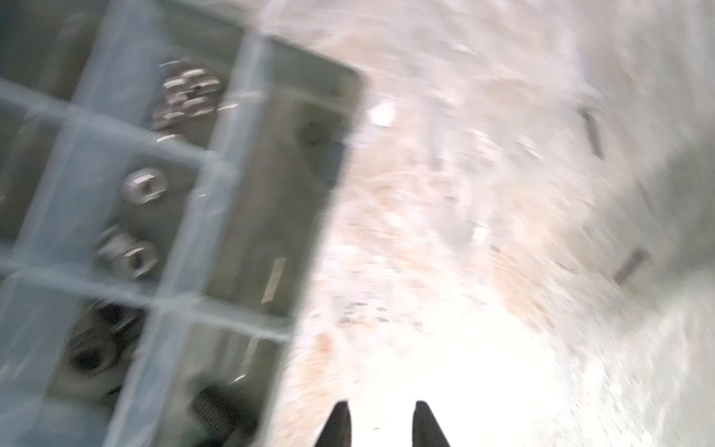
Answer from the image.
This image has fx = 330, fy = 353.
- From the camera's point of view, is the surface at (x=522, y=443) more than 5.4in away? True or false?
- True.
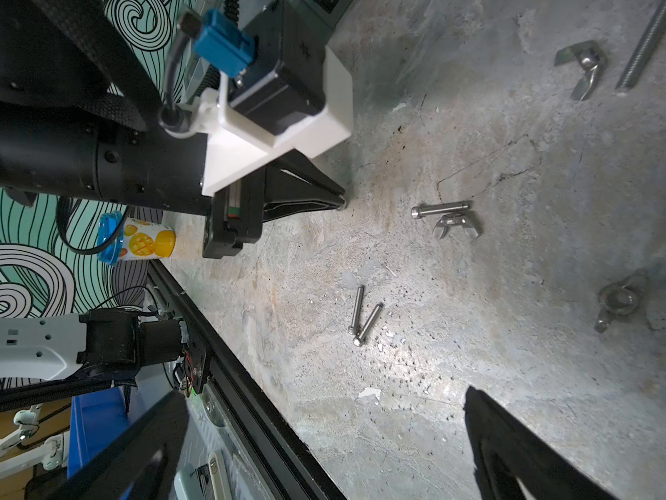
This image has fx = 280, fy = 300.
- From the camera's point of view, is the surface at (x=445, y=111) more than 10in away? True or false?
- False.
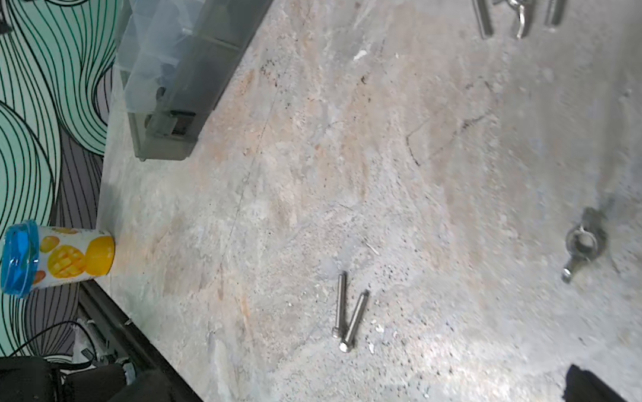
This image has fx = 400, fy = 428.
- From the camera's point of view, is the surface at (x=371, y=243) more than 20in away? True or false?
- False.
